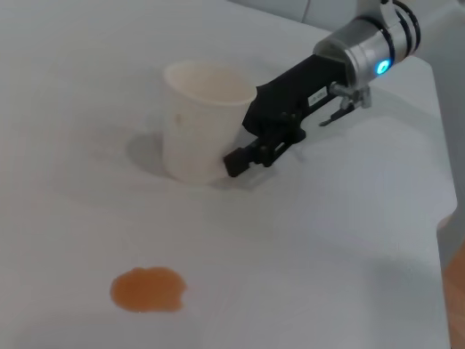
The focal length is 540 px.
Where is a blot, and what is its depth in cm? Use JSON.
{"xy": [142, 289], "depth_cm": 34.3}
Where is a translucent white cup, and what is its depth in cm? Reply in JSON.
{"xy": [208, 126], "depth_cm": 39.9}
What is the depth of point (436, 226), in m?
0.472
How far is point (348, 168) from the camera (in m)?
0.519
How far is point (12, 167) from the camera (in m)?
0.414
